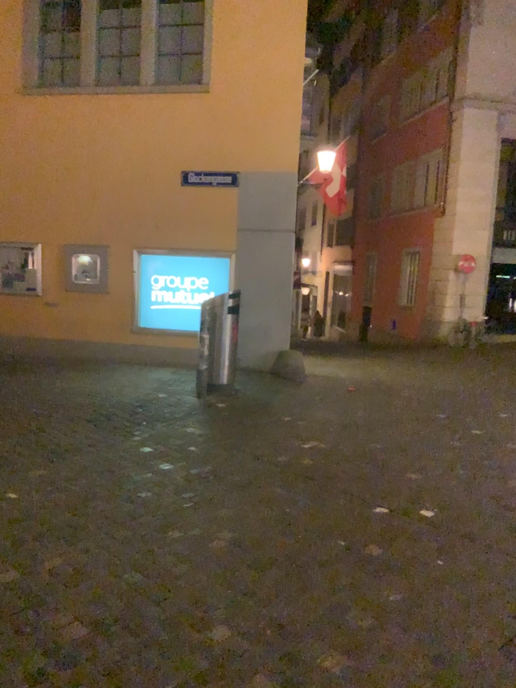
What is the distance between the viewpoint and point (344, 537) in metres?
3.28

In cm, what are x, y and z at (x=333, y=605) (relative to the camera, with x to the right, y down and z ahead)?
(35, 122, 261)

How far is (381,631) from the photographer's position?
2422mm

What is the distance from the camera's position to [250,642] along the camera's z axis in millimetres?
2328

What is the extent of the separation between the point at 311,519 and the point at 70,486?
1630 mm

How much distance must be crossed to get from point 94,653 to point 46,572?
68 cm

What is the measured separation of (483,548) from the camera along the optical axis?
3236 millimetres

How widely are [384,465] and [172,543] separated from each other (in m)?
2.06

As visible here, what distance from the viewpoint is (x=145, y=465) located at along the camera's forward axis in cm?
436

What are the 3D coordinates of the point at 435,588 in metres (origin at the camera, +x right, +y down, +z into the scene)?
(0.86, 1.22, 2.78)

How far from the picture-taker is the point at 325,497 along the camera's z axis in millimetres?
3871

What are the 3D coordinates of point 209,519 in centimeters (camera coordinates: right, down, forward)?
(-29, 110, 346)

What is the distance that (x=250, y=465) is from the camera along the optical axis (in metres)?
4.47

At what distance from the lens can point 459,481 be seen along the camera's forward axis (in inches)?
169

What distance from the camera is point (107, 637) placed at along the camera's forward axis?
233 cm
